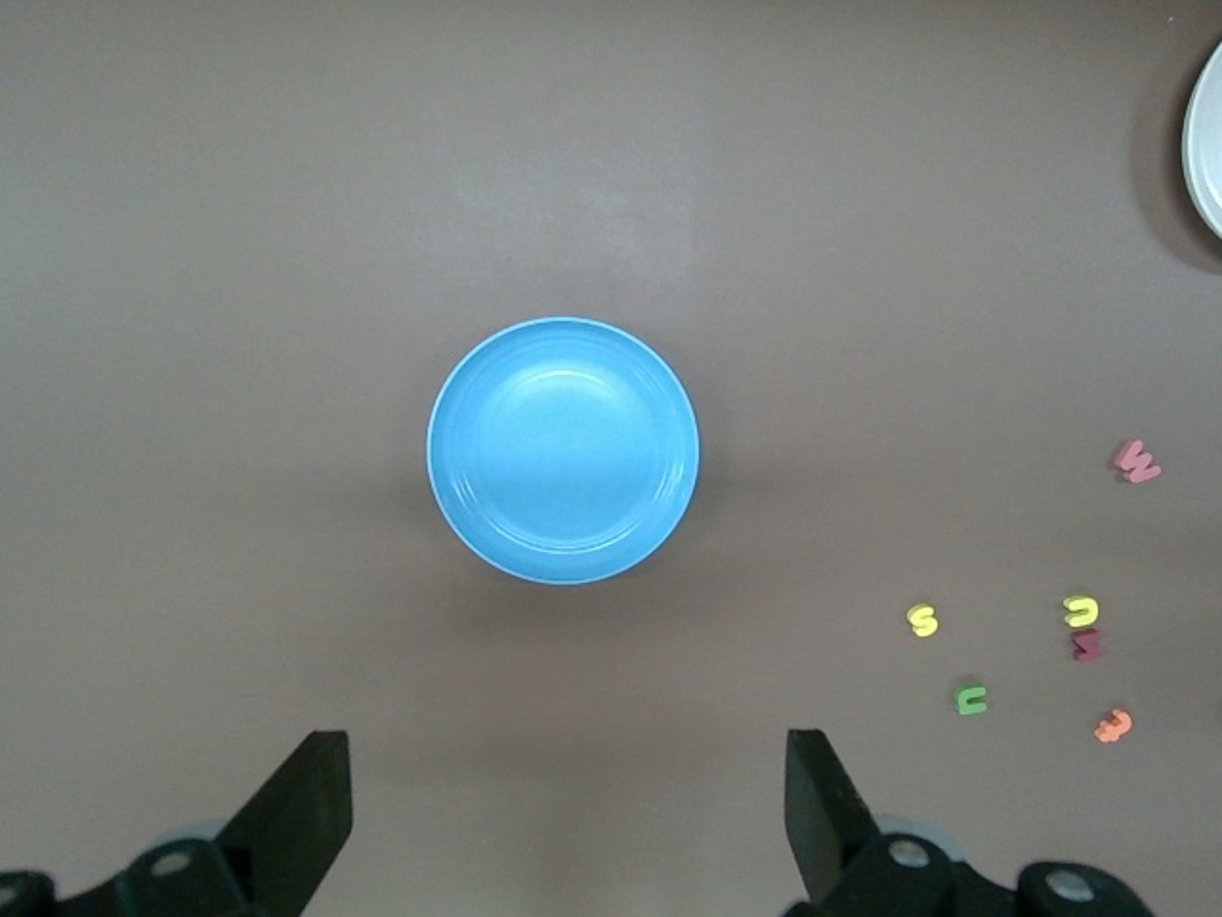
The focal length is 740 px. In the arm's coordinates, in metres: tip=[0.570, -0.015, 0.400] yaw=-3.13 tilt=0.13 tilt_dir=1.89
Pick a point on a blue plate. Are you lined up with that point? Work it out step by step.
Blue plate: at (562, 428)
Going straight down, the gripper lands at: (582, 439)
Error right in the image ≈ -0.015 m
Error up in the image ≈ 0.008 m
Image right, in the arm's axes = (cos(yaw), sin(yaw)) = (cos(-3.13), sin(-3.13)) = (-1.000, -0.012)
Image up, in the arm's axes = (-sin(yaw), cos(yaw)) = (0.012, -1.000)
Move = error right × image right + error up × image up = -0.015 × (-1.000, -0.012) + 0.008 × (0.012, -1.000) = (0.015, -0.008) m
Target = tip + move = (0.570, -0.015) + (0.015, -0.008) = (0.585, -0.023) m
Distance to move = √(0.015² + (-0.008)²) = 0.017 m
Lined up (within 0.02 m)? 0.017 < 0.02, so yes
